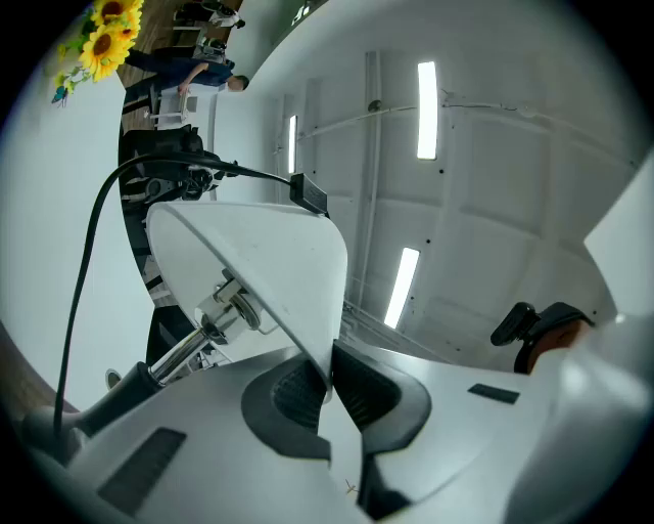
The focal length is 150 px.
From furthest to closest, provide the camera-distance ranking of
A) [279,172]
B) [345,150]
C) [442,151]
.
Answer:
[279,172], [345,150], [442,151]

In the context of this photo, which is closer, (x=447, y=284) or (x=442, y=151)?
(x=442, y=151)

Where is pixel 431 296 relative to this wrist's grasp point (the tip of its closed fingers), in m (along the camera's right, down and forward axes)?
(1.737, 0.481, 2.242)

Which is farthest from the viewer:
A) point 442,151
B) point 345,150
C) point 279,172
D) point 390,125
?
point 279,172

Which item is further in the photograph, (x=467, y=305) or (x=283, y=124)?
(x=283, y=124)

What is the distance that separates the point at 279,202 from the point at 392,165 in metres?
3.00

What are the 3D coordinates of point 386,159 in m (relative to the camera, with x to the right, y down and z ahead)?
(0.944, -1.762, 2.192)

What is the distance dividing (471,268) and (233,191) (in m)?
5.16

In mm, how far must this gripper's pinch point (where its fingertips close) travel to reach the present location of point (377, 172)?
2782

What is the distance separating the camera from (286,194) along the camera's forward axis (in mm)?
3962

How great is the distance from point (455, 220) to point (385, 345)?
2568mm

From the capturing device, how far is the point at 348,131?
2406 millimetres

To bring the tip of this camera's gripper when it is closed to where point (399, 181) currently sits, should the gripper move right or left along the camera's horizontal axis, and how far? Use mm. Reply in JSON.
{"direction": "right", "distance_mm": 1106}

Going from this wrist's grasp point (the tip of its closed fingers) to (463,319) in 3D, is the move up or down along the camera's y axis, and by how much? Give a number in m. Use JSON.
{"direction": "down", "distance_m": 0.874}

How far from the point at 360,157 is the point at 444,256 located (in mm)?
2163

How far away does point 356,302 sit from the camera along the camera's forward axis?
135.81 inches

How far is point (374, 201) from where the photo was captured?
243.2 centimetres

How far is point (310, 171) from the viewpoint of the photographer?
3325mm

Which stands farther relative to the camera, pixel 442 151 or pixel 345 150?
pixel 345 150

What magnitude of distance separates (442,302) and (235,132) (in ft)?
18.78

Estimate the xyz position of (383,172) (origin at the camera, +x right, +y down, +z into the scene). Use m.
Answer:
(0.908, -1.567, 2.309)

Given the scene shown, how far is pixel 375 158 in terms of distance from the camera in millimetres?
2189

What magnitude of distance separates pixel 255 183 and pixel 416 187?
3.78m

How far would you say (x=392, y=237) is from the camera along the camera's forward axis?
256.5cm

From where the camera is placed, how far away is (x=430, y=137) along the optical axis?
110.4 centimetres

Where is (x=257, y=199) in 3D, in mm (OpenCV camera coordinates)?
(-1989, -1807, 3812)

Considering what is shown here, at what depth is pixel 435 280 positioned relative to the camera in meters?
2.25
